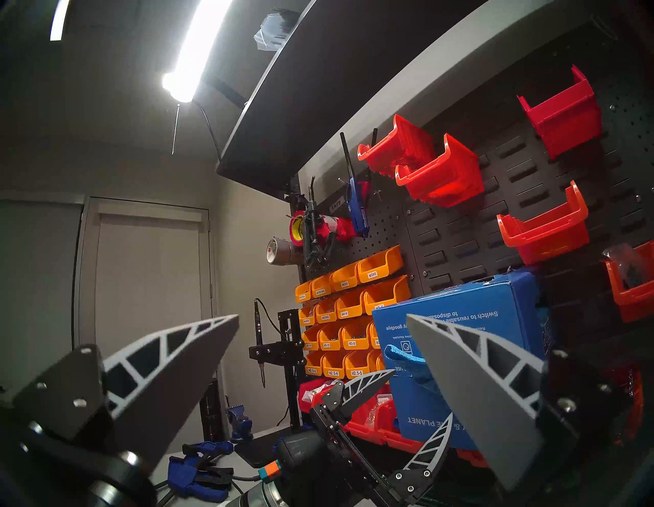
Question: Find the depth of the spot at pixel (385, 9). Answer in a sentence.
Answer: The camera is 43.2 centimeters from the spot at pixel (385, 9).

Question: Are the camera and the spot at pixel (209, 403) more than 28 centimeters apart? Write 1 for yes and 0 for no.
Answer: 1

Question: Judge whether the spot at pixel (500, 135) lies more than 90 centimeters away from the camera. Write 1 for yes and 0 for no.
Answer: 0

Question: Can you estimate how far the spot at pixel (334, 450) is from the spot at pixel (209, 403)? Tell me briefly.
Answer: ~60.7 centimeters

Question: I'm wondering how far the spot at pixel (186, 74) is from the spot at pixel (500, 135). Answer in a sentence.
Answer: It's about 85.1 centimeters.

Question: The spot at pixel (364, 467) — depth? Tell me briefly.
Answer: About 19.9 centimeters.

Question: Say the depth of the spot at pixel (334, 450). Answer in a sentence.
Answer: It's about 19.8 centimeters away.

